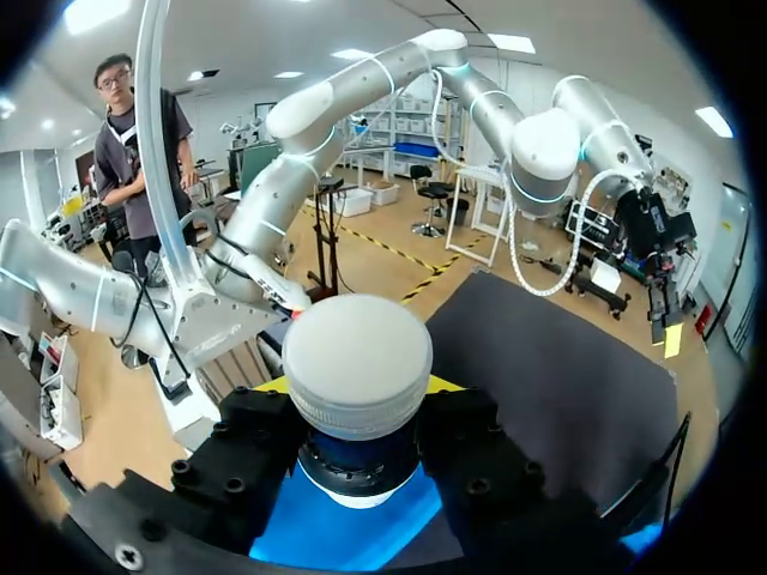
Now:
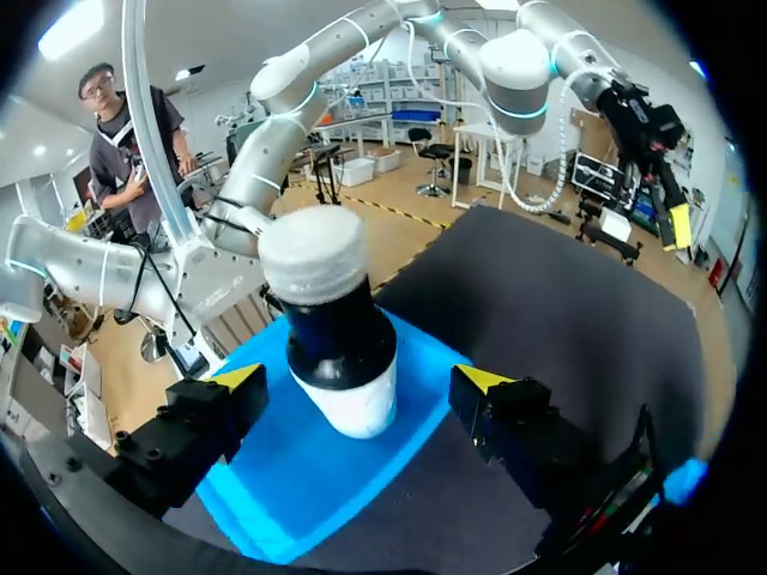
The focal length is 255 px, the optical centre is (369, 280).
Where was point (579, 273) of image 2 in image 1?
[569, 349]
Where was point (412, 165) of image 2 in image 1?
[410, 201]
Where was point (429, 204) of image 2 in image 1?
[423, 244]
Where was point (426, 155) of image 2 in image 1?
[425, 194]
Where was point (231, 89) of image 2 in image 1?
[242, 98]
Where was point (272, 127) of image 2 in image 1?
[284, 168]
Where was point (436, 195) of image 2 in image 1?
[431, 235]
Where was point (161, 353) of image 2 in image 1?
[141, 362]
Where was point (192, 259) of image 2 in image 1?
[191, 304]
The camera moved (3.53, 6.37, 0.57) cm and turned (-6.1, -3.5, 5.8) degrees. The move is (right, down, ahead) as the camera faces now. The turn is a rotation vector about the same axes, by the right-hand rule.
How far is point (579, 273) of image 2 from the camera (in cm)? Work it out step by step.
In image 1: (569, 349)
Lens distortion: too large to triangulate
Depth ≈ 32.4 cm
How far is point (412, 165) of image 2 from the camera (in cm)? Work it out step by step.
In image 1: (410, 201)
Lens distortion: too large to triangulate
Depth ≈ 304.2 cm
